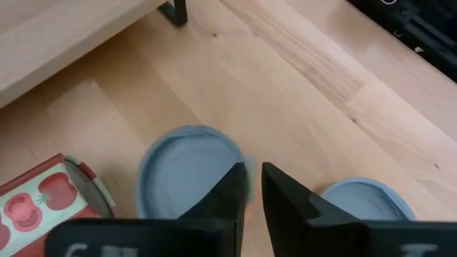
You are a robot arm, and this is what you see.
**Is the x-value of the tomato can @ <36, 207> larger than that of the blue-topped can @ <187, 171> in the image?**
No

**A lid slides in horizontally and hides the tomato can @ <36, 207> only after hiding the blue-topped can @ <187, 171>. From which side of the image does it enter: left or right?**
Right

